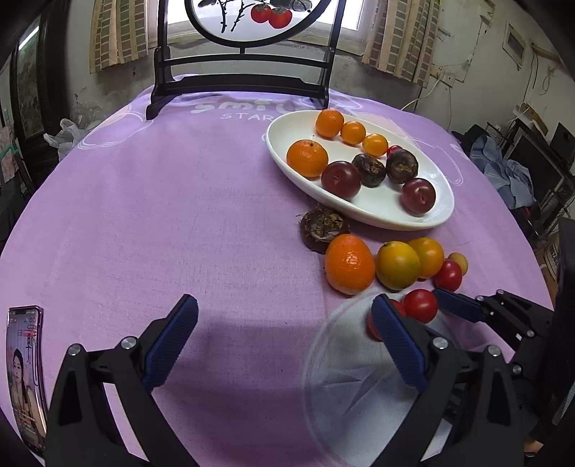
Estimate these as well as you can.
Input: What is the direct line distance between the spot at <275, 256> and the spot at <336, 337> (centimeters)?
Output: 8 cm.
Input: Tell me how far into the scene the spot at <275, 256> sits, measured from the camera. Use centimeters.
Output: 17 cm.
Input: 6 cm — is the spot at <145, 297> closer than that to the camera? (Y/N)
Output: N.
